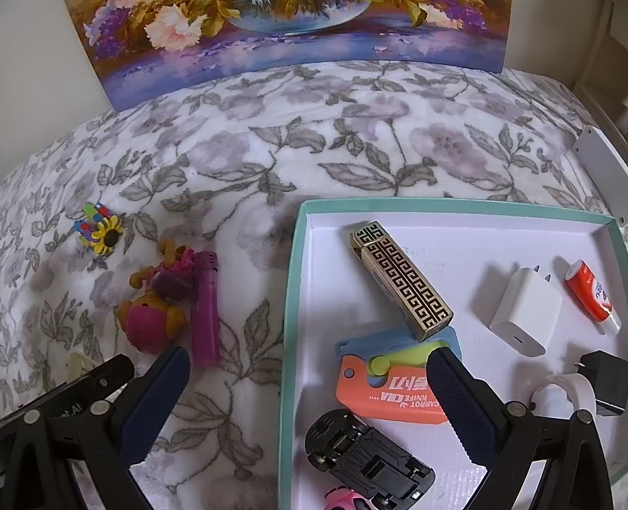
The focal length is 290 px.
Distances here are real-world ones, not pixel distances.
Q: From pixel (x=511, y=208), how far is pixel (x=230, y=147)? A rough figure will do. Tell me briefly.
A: The distance is about 237 millimeters.
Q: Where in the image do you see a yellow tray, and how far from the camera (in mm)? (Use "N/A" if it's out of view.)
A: N/A
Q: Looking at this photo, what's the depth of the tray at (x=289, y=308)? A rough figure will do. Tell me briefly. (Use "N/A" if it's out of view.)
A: Around 152 millimeters.
